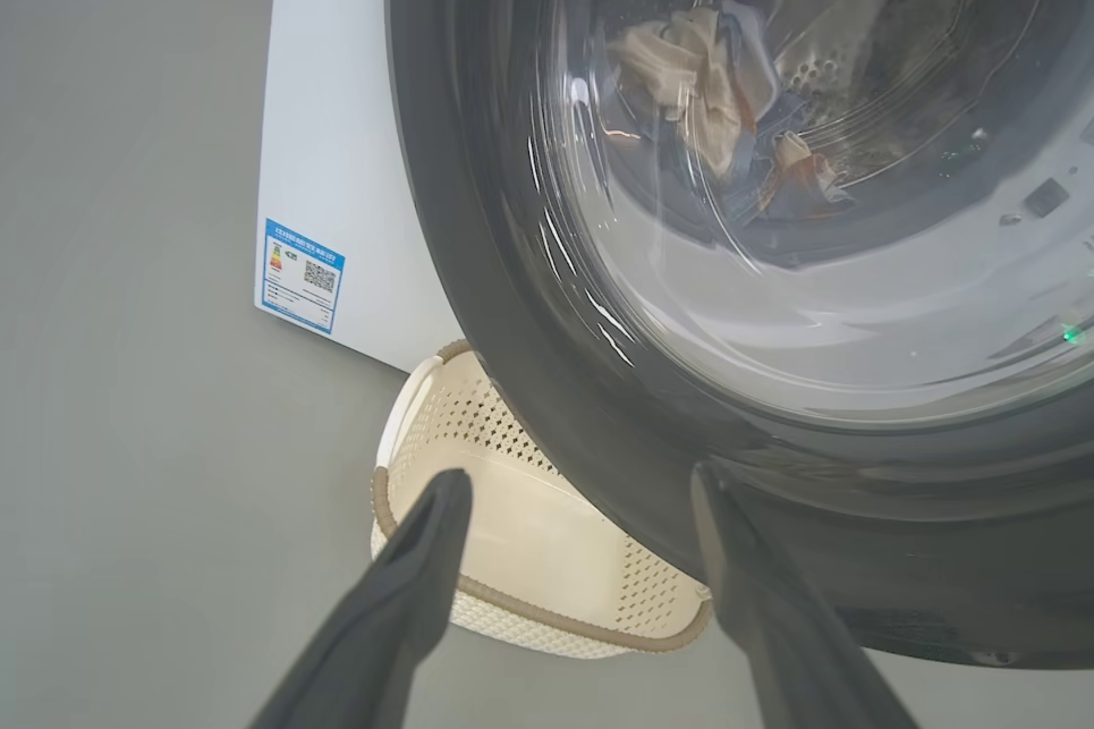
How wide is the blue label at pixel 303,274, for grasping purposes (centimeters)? 7.2 centimeters
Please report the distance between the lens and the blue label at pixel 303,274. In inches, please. That's 18.8 inches.
